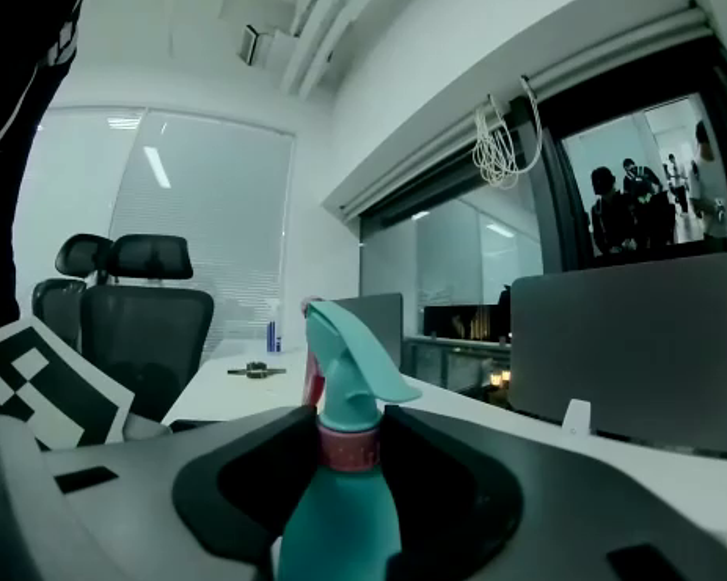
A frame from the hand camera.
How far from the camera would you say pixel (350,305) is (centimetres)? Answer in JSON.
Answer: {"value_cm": 101.1}
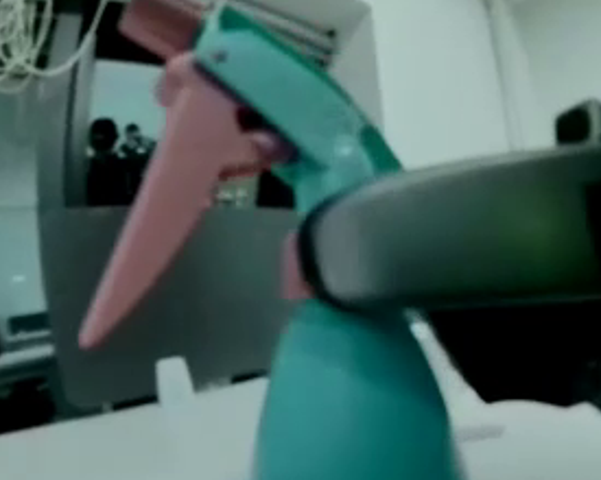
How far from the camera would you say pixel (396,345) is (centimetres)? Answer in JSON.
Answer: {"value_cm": 8.2}
